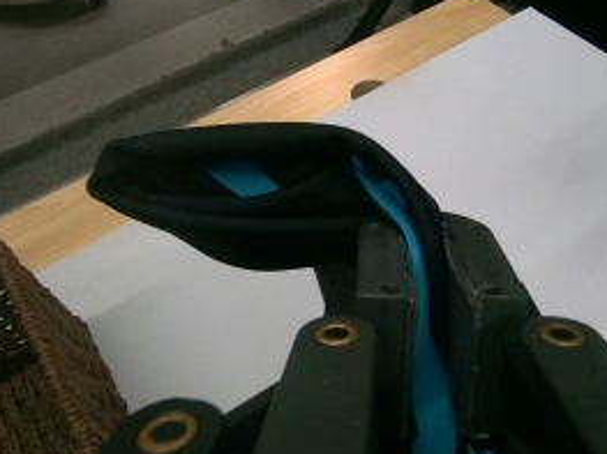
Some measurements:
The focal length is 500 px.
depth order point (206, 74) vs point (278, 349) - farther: Point (206, 74).
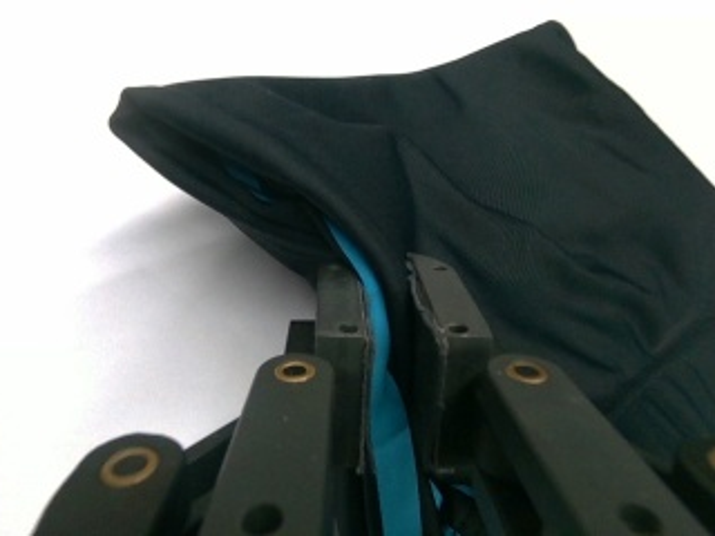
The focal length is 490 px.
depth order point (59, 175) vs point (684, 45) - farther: Point (684, 45).
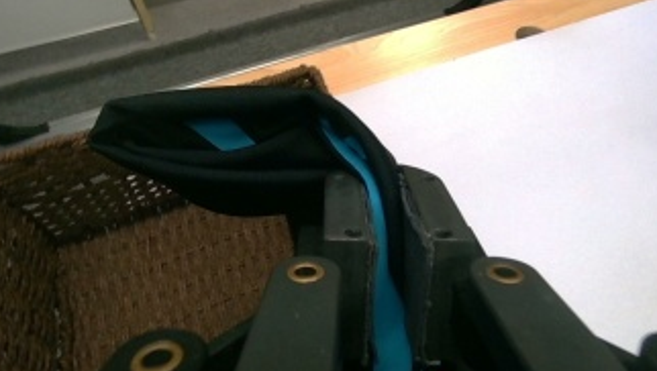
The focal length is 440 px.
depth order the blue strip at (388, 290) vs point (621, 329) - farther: Point (621, 329).
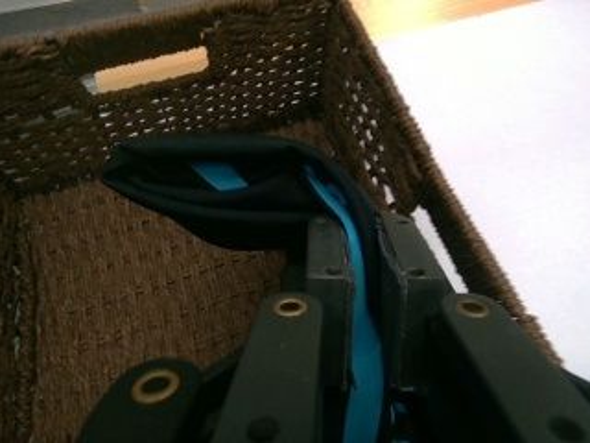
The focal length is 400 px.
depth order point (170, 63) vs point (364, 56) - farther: Point (170, 63).
